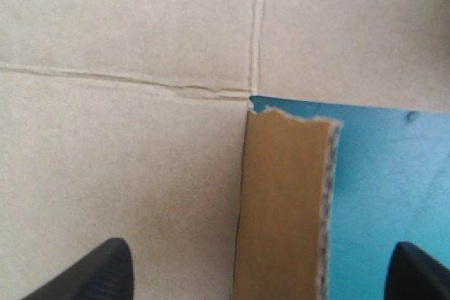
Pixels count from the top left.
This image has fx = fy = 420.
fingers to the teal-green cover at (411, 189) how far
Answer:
I'd put it at 6.9 cm.
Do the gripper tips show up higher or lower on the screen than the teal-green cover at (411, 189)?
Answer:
The gripper tips are lower in the photo.
